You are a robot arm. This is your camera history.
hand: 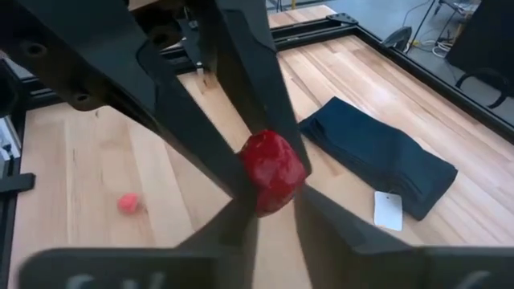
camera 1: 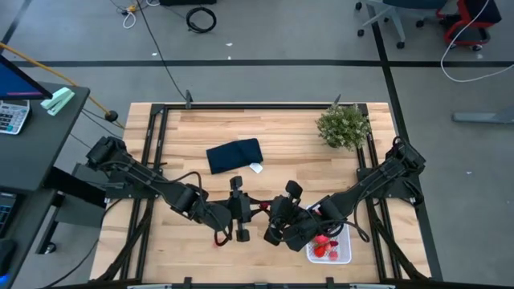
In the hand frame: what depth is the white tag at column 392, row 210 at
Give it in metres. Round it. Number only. 0.35
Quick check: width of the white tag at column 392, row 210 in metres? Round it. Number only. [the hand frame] 0.04
